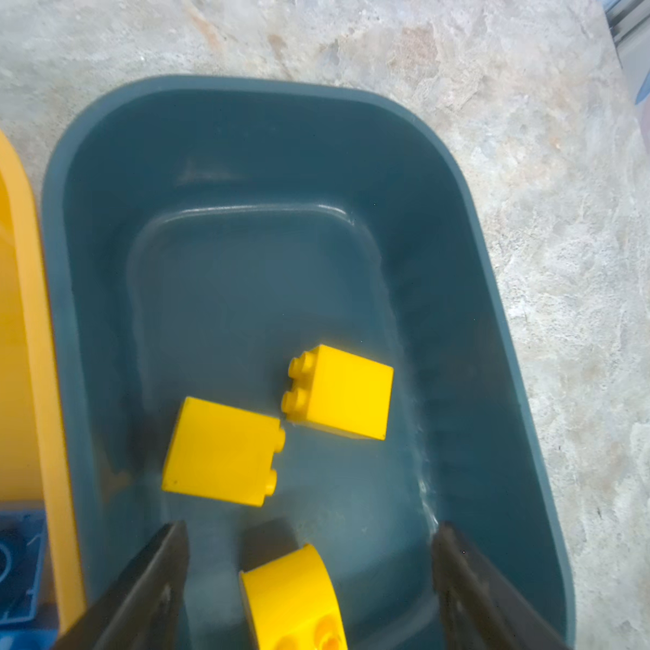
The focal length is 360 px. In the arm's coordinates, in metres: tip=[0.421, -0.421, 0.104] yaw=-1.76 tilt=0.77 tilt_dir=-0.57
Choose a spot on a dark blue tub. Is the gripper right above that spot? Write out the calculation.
Dark blue tub: at (258, 218)
Spot straight below the gripper: (260, 504)
Error right in the picture: about 0.000 m
Error up in the picture: about 0.127 m
Picture right, in the arm's axes = (cos(yaw), sin(yaw)) = (cos(-1.76), sin(-1.76)) = (-0.188, -0.982)
Picture up, in the arm's axes = (-sin(yaw), cos(yaw)) = (0.982, -0.188)
Move = error right * picture right + error up * picture up = 0.000 * (-0.188, -0.982) + 0.127 * (0.982, -0.188) = (0.125, -0.024) m
Target = tip + move = (0.421, -0.421) + (0.125, -0.024) = (0.546, -0.445) m
Length of the move = sqrt(0.125^2 + (-0.024)^2) = 0.127 m
Lined up (within 0.02 m)? 0.127 >= 0.02, so no
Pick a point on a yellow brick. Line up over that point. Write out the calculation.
Yellow brick: at (225, 443)
Spot straight below the gripper: (260, 504)
Error right in the picture: about -0.014 m
Error up in the picture: about 0.022 m
Picture right, in the arm's axes = (cos(yaw), sin(yaw)) = (cos(-1.76), sin(-1.76)) = (-0.188, -0.982)
Picture up, in the arm's axes = (-sin(yaw), cos(yaw)) = (0.982, -0.188)
Move = error right * picture right + error up * picture up = -0.014 * (-0.188, -0.982) + 0.022 * (0.982, -0.188) = (0.024, 0.010) m
Target = tip + move = (0.421, -0.421) + (0.024, 0.010) = (0.445, -0.411) m
Length of the move = sqrt(0.024^2 + 0.010^2) = 0.026 m
Lined up already (within 0.02 m)? 0.026 >= 0.02, so no
